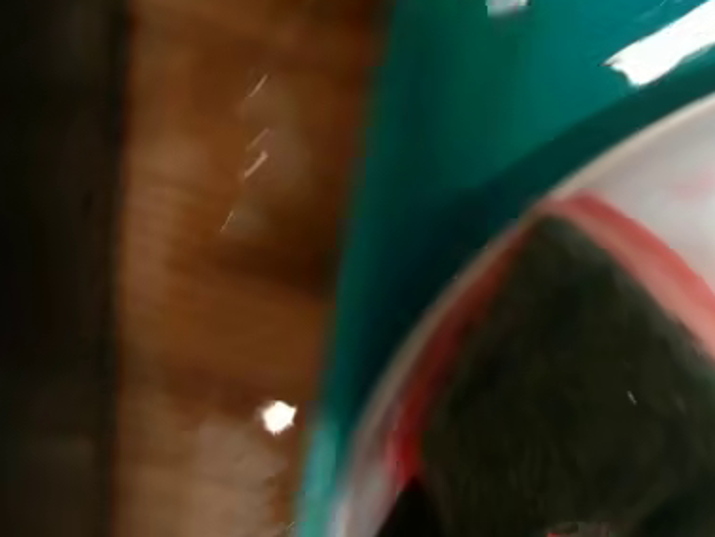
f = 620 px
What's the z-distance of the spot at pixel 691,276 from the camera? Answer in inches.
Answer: approx. 3.7 inches
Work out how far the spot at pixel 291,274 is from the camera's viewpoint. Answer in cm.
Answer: approx. 11.3 centimetres
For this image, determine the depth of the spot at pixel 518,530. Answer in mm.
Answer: approx. 71 millimetres
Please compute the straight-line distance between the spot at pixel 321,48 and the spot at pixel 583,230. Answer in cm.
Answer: approx. 5.1 centimetres
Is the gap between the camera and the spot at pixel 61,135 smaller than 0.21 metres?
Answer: yes
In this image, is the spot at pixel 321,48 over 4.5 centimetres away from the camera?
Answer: yes
